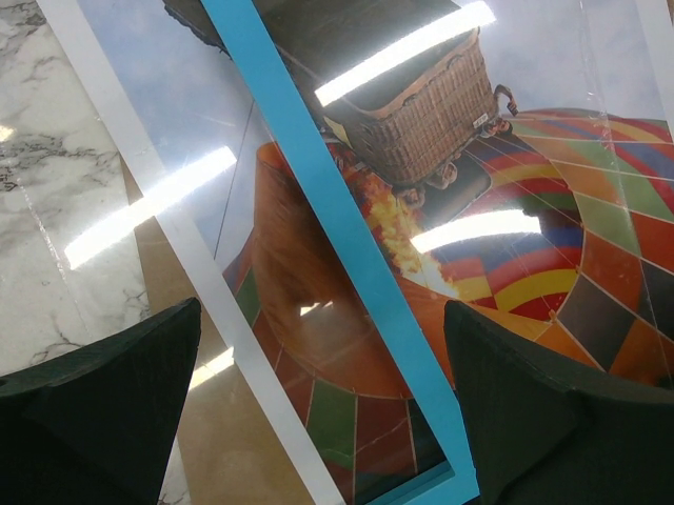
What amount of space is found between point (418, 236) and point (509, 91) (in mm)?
93

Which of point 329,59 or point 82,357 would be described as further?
point 329,59

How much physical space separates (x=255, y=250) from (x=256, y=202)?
26mm

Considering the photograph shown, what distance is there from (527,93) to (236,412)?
0.794ft

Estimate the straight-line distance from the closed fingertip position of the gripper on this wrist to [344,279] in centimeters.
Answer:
8.1

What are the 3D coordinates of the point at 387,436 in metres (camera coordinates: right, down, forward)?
(0.028, 0.108, 0.248)

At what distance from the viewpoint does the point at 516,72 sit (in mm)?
221

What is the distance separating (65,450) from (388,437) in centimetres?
20.3

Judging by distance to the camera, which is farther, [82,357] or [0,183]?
[0,183]

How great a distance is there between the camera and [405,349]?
216 mm

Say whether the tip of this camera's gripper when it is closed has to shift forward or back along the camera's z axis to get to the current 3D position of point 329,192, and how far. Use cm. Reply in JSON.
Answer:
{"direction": "forward", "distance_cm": 4.9}

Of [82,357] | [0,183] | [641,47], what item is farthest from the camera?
[641,47]

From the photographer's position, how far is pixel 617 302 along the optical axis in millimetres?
250

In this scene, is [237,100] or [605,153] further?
[605,153]

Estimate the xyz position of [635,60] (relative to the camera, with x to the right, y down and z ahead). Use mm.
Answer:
(165, -110, 229)

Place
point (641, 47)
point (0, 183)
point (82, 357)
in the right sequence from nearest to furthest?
1. point (82, 357)
2. point (0, 183)
3. point (641, 47)

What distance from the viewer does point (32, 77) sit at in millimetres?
197

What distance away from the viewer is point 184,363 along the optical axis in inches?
5.21

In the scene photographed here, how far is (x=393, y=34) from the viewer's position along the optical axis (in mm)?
210

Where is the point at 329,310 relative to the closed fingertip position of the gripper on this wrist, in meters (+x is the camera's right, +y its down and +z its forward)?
(0.000, 0.011, 0.082)

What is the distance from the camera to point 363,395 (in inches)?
9.54

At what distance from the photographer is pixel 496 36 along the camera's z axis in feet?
0.712

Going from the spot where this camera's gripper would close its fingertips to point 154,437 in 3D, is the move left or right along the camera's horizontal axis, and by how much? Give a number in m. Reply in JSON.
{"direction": "left", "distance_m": 0.044}

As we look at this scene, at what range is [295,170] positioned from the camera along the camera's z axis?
19.5cm

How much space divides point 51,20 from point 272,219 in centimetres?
14.0

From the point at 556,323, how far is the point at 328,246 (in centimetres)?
14.6

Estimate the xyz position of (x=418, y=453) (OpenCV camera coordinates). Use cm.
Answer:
(4.8, 12.1, 25.2)
